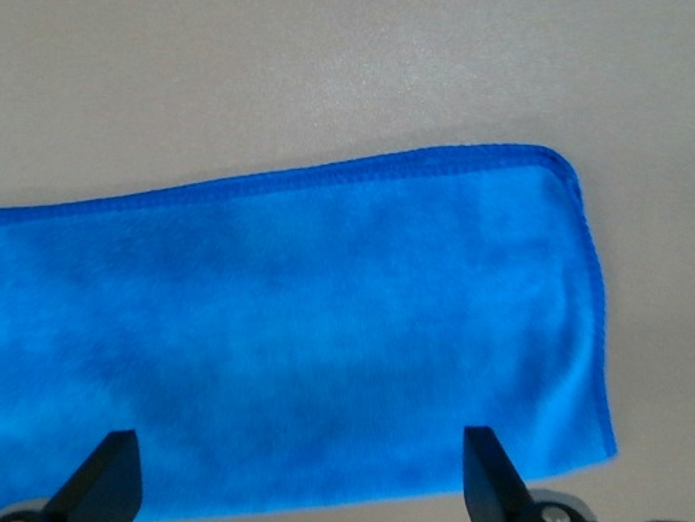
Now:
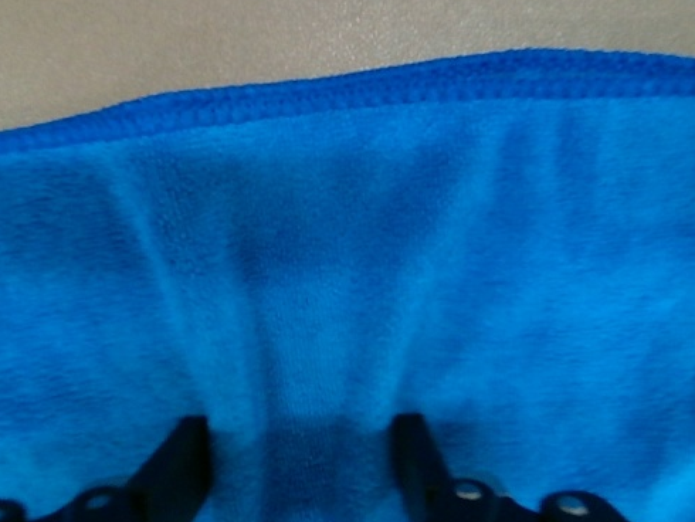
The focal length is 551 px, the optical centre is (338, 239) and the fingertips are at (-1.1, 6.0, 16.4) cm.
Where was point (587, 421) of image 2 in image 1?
[499, 364]
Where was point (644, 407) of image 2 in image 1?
[531, 353]
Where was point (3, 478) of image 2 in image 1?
[91, 407]
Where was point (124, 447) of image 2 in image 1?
[164, 392]
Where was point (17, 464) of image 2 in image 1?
[101, 399]
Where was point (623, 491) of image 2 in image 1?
[521, 406]
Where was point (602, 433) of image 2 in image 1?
[508, 370]
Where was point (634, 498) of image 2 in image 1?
[528, 410]
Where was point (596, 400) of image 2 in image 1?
[503, 351]
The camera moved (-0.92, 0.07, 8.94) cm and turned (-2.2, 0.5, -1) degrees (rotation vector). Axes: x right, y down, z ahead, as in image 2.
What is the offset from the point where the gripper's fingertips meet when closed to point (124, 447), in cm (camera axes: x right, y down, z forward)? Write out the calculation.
Same point in image 1: (164, 392)
Lens distortion: small
Corrected for the turn = (164, 392) rotated by (2.2, -0.5, 1) degrees = (158, 367)
Parallax in y = 367 - 447 = -80 px
Pixels from centre = 367 - 239 = 128 px
Depth = (focal length * move down - pixels from centre * move ahead) / parallax = (551 * 0.07 - 128 * 8.94) / (-80) = (38.57 - 1144.32) / (-80) = -1105.75 / (-80) = 13.8 cm
Right of the camera = (x - centre x) * depth / focal length = (124 - 338) * 13.8 / 551 = -5.4 cm
Down from the camera = (y - centre y) * depth / focal length = (447 - 239) * 13.8 / 551 = 5.2 cm
From the fingertips = (right, down, depth) - fingertips = (-5.4, 5.2, 13.8) - (-1.1, 6.0, 16.4) = (-4.3, -0.8, -2.6) cm
Between the fingers? maybe
